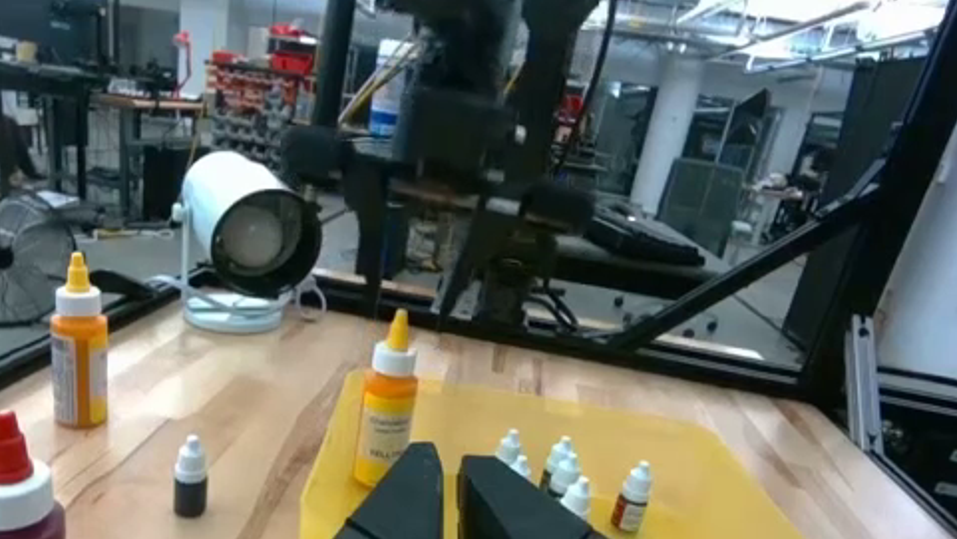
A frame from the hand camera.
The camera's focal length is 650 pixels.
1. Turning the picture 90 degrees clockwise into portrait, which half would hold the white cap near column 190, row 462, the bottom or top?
Top
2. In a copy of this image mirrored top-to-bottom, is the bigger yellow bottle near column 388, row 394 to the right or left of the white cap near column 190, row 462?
Right
